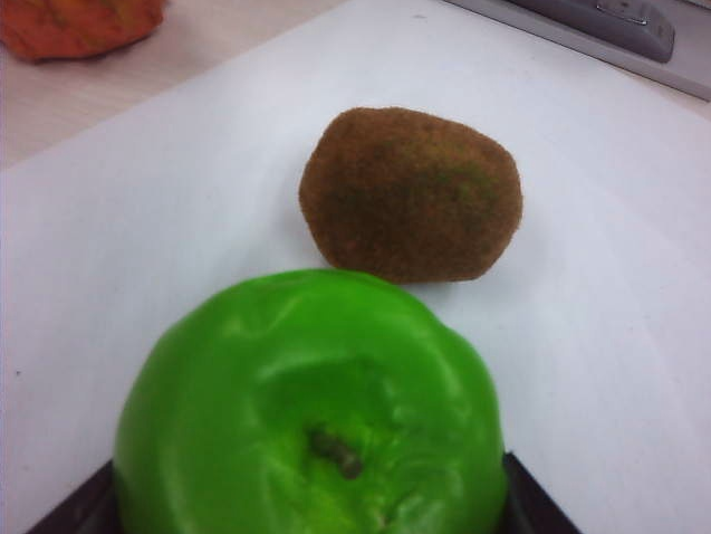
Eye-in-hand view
Depth-wise, the spot at (530,310) or the spot at (319,469): which comes first? Reply in plain English. -> The spot at (319,469), by the look of it.
Let me know the depth of the spot at (639,370). Use cm. Reply in plain English. -> It's about 17.7 cm away.
what's the real distance the spot at (319,469) to the spot at (680,293)
Use cm. Reply in plain English. -> 17.7 cm
From where this photo was taken, how far away is the spot at (680,293) (cm)? Reply in plain English. -> The spot at (680,293) sits about 19.7 cm away.
Range to the spot at (327,463) (cm)? Reply in plain English. -> Around 8.2 cm.
Which object has the greater depth, the spot at (652,73) or the spot at (210,501)? Reply in plain English. -> The spot at (652,73) sits farther back.
Between the spot at (210,501) and the spot at (327,463), how far is it (cm)? Reply in plain English. -> Around 1.8 cm, point to point.
